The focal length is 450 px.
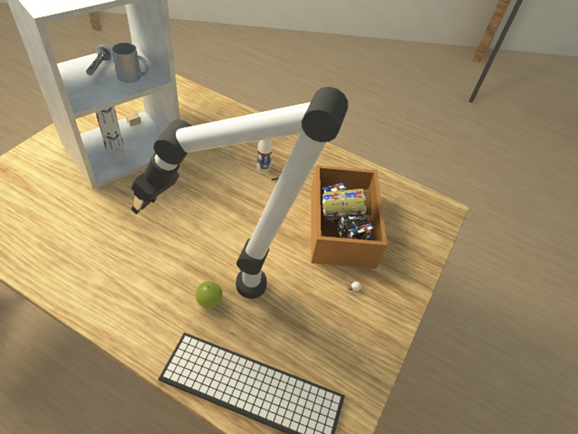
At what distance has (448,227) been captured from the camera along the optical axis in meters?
1.50

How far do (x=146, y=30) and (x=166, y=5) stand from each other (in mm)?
176

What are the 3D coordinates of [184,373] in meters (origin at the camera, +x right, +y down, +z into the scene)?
(-0.252, 0.378, 1.088)

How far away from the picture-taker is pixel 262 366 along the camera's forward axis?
1118 millimetres

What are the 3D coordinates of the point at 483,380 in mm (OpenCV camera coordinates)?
(904, 758, 2094)

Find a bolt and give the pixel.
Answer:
(100, 57)

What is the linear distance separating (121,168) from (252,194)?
1.457 ft

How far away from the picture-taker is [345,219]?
1325 mm

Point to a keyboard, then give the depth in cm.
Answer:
[252, 388], 108.2 cm

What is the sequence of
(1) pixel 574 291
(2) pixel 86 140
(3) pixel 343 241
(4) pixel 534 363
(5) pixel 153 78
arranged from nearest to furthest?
(3) pixel 343 241 < (5) pixel 153 78 < (2) pixel 86 140 < (4) pixel 534 363 < (1) pixel 574 291

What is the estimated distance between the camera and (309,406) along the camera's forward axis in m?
1.07

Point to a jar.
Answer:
(347,203)

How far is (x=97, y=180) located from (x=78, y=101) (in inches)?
10.94

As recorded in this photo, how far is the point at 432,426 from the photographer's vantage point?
6.362 ft

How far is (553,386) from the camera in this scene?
2.11 meters

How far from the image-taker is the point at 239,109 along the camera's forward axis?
1786 mm

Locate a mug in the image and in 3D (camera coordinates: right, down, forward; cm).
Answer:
[127,62], at (-46.6, -44.5, 130.2)

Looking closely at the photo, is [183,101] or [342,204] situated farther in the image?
[183,101]

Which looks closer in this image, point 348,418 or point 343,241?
point 348,418

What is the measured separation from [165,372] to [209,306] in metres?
0.19

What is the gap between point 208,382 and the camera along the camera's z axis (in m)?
1.08
